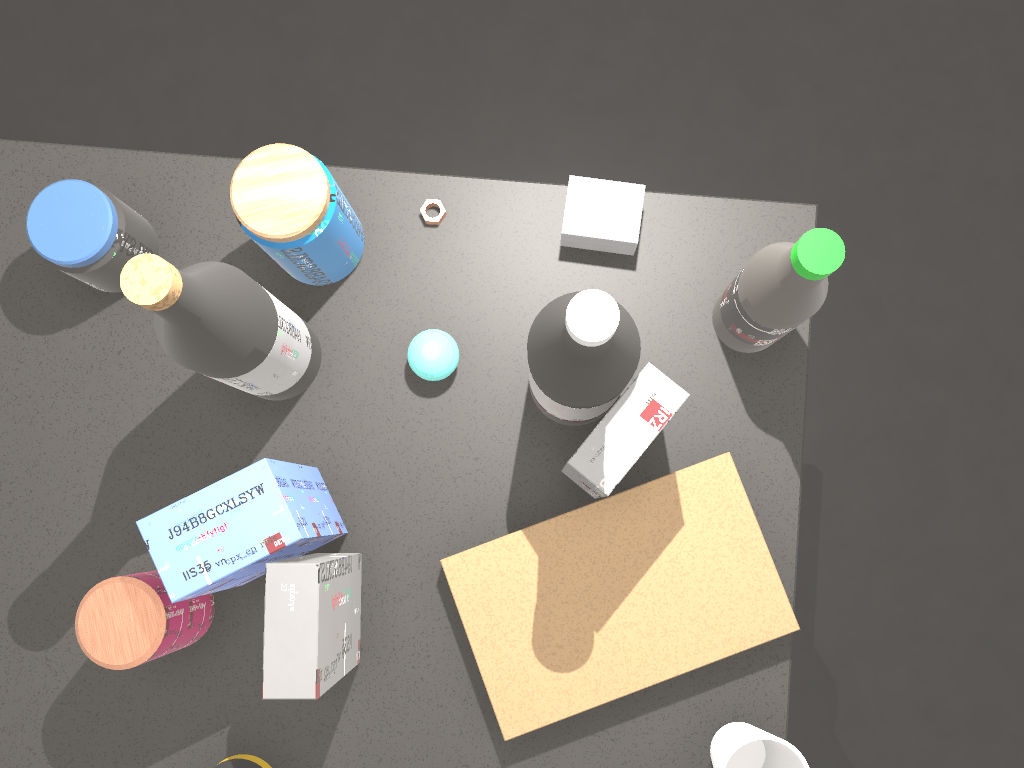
Tell me the distance from the viewpoint to the box at pixel (x=602, y=215). Use centimetres. Number only.
85.5
Judging from the image, how far is the nut at pixel (x=433, y=204) from the box at pixel (x=602, y=215)? Use centimetres. Number only.
14.8
Estimate depth: the spot at (x=601, y=601). Use centimetres. Number only.
82.8
What's the additional depth of the nut at pixel (x=433, y=204) compared with the jar at pixel (x=297, y=213)? Use centimetres. Number only.
14.9
